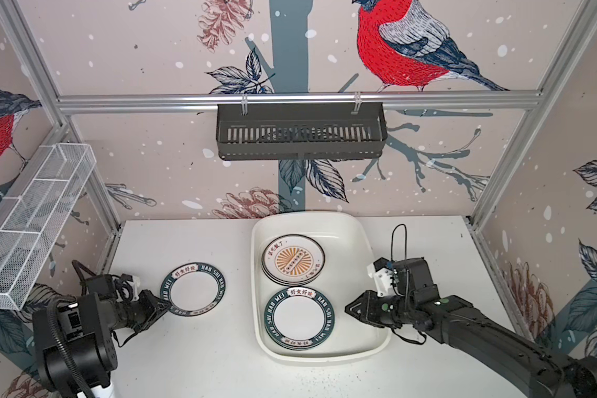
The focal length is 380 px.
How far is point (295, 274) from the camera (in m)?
1.08
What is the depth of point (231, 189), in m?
1.19
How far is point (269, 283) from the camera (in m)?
1.07
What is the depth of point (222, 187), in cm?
117.8
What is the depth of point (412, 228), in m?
1.23
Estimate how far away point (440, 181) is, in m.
1.17
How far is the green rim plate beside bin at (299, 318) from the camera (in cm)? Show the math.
Endpoints: (274, 294), (324, 343)
Physical size ~ 18.6 cm
Size in pixels = sqrt((324 - 274)**2 + (343 - 294)**2) = 70 px
Distance from the camera = focal length * physical size / size in pixels = 380 * 18.6 / 70 = 101.0 cm
